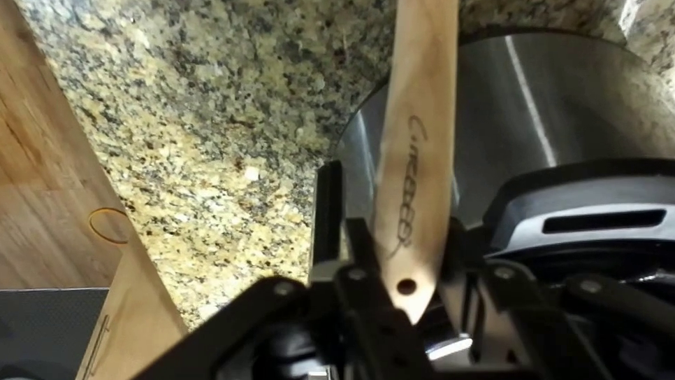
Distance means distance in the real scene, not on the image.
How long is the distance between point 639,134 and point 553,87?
1.89 inches

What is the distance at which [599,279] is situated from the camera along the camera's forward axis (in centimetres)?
12.4

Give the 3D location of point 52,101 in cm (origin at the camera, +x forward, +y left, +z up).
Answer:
(145.7, 82.8, 25.6)

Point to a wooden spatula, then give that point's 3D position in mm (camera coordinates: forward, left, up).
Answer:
(421,114), at (146, -23, 21)

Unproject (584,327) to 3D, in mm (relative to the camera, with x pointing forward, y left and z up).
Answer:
(120, -57, -32)

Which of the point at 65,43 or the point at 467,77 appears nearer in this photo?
the point at 467,77

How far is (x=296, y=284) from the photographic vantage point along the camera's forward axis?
0.398ft

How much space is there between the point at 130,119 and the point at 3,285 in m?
2.216

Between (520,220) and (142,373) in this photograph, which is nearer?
(142,373)

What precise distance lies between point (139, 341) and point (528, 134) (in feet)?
4.555

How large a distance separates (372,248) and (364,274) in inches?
0.77

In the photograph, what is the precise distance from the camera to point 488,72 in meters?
0.285

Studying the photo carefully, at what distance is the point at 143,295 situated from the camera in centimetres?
151.4

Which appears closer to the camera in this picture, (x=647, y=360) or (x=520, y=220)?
(x=647, y=360)

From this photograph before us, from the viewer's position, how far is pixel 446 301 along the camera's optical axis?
157mm

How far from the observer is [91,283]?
2.113 meters

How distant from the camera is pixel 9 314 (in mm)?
2310

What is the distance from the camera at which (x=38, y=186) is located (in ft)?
5.592
